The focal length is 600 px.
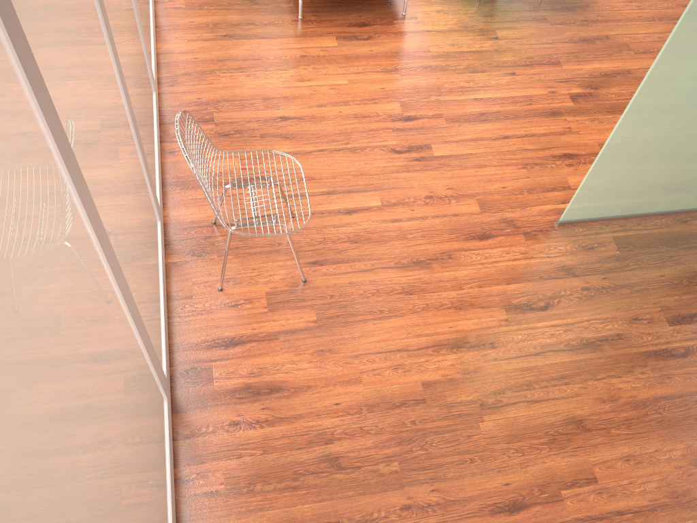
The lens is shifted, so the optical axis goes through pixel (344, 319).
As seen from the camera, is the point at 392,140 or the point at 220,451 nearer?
the point at 220,451

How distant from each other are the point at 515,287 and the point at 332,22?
8.11ft

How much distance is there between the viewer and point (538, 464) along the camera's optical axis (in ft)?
9.19

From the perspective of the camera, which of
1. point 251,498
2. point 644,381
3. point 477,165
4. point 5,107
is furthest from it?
point 477,165

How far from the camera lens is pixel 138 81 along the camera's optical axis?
3.01 m

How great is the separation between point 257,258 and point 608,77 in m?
2.94

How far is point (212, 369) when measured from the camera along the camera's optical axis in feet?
9.55

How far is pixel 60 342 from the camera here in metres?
1.28

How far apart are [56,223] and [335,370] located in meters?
1.78

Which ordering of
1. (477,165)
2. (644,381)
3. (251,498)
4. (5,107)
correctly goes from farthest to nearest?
(477,165) → (644,381) → (251,498) → (5,107)

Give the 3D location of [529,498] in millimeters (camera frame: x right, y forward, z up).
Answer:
(839, 2716, -806)

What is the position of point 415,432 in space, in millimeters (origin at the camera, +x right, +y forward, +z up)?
(336, 2829, -531)

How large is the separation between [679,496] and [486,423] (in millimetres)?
932

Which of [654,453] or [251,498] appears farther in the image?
[654,453]

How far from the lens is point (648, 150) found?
3.13 metres

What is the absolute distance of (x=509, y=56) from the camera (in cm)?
434

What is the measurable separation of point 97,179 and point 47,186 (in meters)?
0.53

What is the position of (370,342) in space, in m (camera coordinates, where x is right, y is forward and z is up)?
(0.13, 3.06, -0.12)

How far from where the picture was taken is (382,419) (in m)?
2.85

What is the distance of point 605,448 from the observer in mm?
2869

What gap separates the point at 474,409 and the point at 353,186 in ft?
4.97

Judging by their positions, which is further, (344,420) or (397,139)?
(397,139)

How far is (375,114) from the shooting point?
392 centimetres
